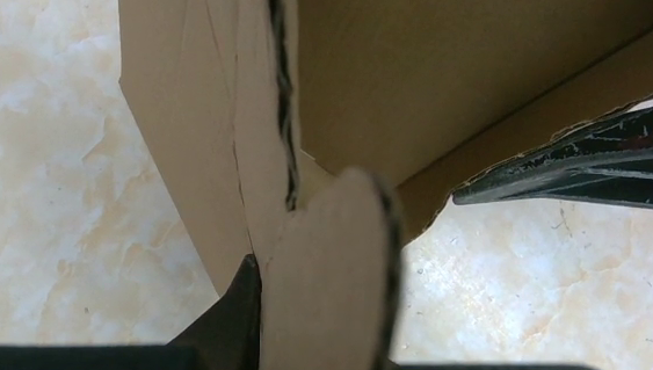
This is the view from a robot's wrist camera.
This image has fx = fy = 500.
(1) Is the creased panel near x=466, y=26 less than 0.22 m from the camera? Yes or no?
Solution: Yes
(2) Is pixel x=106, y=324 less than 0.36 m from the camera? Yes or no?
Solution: Yes
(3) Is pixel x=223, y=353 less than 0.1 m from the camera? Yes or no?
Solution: Yes
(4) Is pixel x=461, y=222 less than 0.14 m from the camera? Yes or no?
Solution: No
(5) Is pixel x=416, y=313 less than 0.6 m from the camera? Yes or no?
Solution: Yes
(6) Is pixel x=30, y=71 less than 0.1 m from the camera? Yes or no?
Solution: No
